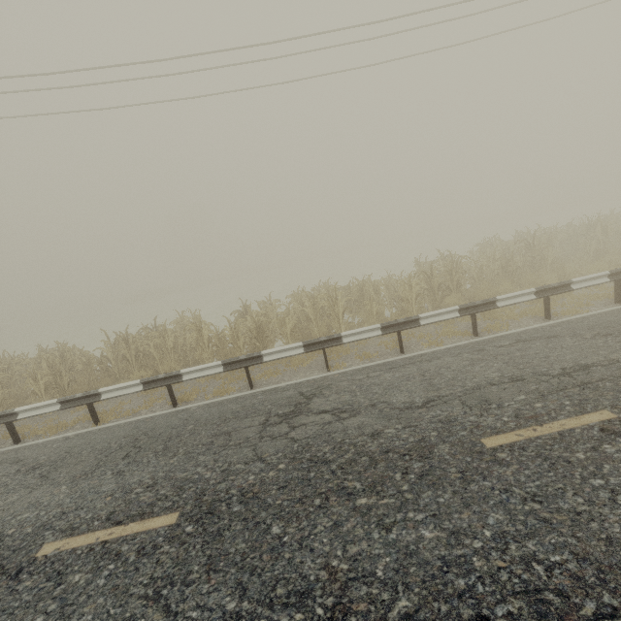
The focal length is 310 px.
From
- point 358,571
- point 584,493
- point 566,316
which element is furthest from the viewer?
point 566,316

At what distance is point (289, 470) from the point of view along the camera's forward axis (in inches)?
173

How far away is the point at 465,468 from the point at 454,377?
8.01 ft

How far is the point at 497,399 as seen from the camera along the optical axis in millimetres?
4973

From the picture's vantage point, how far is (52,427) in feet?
26.9

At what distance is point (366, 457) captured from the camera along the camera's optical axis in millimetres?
4309

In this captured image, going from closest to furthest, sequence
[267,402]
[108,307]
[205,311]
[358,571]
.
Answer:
[358,571] → [267,402] → [205,311] → [108,307]

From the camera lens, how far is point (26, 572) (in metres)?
3.65

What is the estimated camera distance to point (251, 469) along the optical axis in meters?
4.60

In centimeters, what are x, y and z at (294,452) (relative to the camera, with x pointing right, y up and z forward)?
(-25, -218, 476)

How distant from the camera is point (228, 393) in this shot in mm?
7887

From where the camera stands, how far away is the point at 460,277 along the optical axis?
11.0 metres

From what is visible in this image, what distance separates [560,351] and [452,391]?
2525 millimetres

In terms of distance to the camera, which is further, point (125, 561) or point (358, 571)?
point (125, 561)

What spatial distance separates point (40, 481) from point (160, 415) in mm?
2273

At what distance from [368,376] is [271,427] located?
244 cm

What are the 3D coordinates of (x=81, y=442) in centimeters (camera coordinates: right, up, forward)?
(-497, -288, 676)

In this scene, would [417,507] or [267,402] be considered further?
[267,402]

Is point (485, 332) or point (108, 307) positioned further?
point (108, 307)

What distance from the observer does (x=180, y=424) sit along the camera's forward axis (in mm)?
6574
